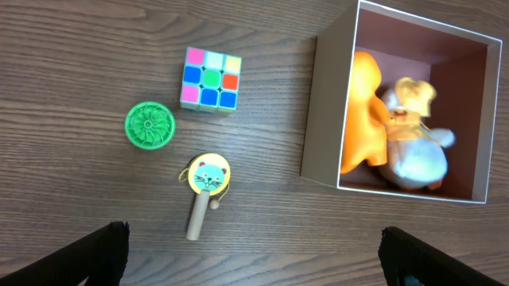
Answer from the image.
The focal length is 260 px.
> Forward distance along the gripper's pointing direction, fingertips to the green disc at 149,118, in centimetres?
18.8
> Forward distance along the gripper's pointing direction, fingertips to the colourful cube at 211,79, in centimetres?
18.8
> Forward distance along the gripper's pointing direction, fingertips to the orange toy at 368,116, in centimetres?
20.1
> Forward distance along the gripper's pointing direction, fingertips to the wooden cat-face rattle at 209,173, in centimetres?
18.0
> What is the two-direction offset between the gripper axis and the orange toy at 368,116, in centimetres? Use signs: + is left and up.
-12.6, -2.7
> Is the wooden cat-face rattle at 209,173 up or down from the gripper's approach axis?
down
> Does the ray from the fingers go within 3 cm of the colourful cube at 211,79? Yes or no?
no
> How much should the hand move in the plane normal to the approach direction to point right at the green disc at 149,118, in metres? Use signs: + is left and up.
+0.113, -0.025
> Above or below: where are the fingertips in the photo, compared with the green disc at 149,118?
below
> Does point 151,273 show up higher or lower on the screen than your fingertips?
lower
